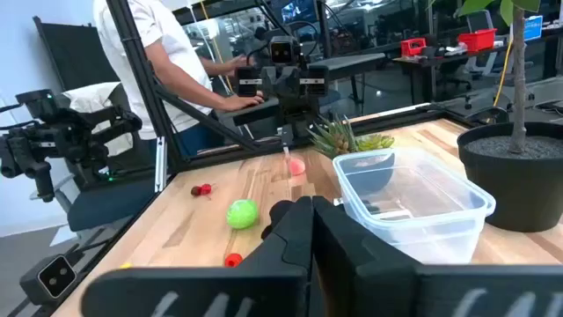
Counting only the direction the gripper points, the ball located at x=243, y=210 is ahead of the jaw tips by 29.2 centimeters.
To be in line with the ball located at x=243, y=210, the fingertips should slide 8.0 centimeters to the left.
